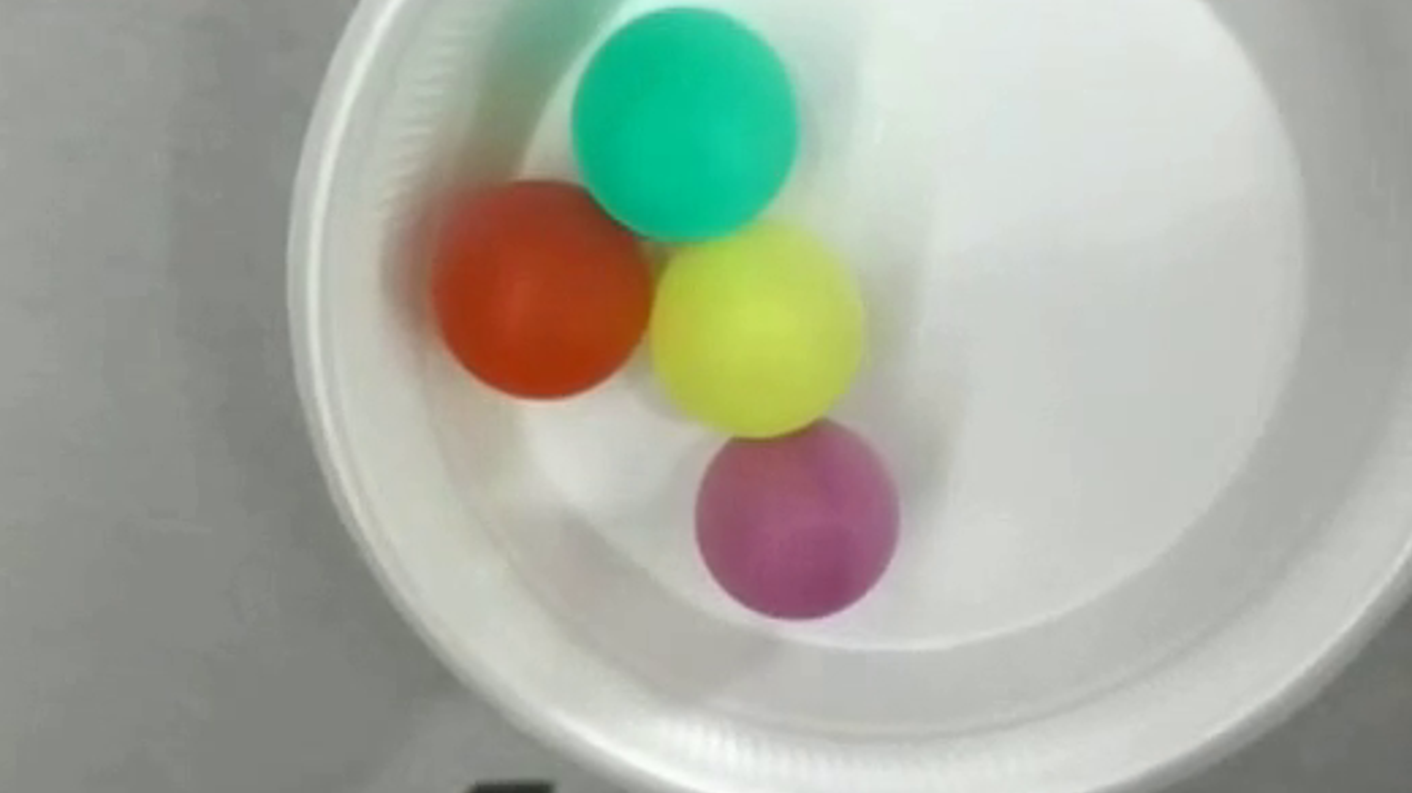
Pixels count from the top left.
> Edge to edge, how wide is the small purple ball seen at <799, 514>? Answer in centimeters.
~3.7 cm
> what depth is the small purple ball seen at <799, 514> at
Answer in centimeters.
~36.4 cm
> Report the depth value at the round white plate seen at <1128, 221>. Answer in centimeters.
~36.9 cm
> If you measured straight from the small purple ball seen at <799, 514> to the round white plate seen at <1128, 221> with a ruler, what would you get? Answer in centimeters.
~8.2 cm
